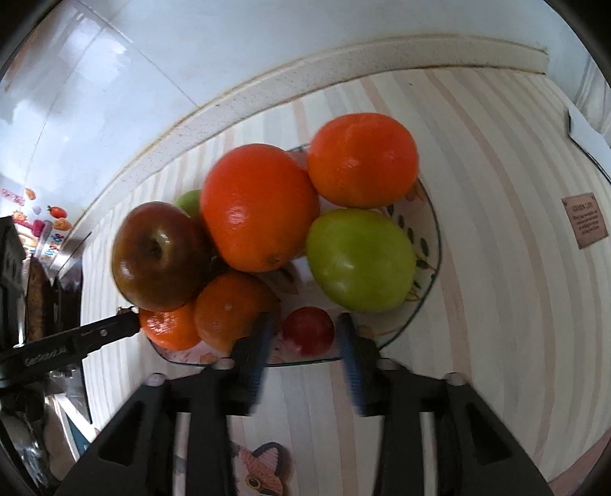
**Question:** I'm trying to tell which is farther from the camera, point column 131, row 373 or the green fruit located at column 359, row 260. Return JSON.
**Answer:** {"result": "point column 131, row 373"}

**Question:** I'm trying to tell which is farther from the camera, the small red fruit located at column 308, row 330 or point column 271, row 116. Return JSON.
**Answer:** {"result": "point column 271, row 116"}

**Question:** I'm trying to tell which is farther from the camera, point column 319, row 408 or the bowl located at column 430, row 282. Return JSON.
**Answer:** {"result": "point column 319, row 408"}

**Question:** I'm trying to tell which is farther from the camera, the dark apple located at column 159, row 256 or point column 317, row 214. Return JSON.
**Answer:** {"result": "point column 317, row 214"}

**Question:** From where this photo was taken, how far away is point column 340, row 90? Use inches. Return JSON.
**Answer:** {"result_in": 8.5}

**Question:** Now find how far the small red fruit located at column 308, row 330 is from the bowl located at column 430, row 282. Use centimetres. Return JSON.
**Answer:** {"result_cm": 7.1}

